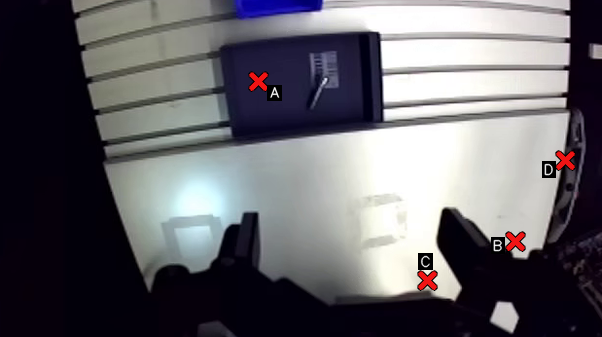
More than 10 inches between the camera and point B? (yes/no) Yes
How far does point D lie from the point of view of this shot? It's about 23 inches away.
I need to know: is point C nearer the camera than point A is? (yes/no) No
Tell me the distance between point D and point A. Around 23 inches, point to point.
